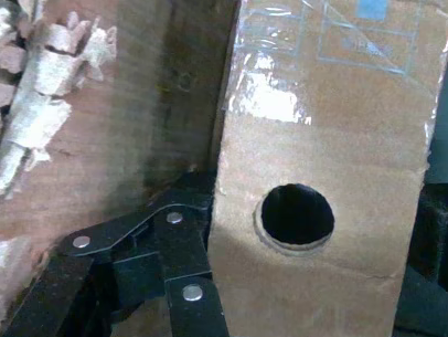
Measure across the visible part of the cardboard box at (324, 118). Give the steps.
Real size ≈ 5.3 cm
Opposite edges: (227, 103), (431, 135)
Size in the image = √((431 - 227)² + (135 - 103)²) = 206 px
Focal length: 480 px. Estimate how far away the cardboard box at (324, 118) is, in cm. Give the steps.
Distance = focal length · real size / size in the image = 480 · 5.3 / 206 = 12.3 cm
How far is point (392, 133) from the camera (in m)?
0.122
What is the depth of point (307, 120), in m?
0.125
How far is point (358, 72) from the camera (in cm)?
12.2
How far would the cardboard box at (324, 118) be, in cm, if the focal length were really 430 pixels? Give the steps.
Distance = focal length · real size / size in the image = 430 · 5.3 / 206 = 11.1 cm
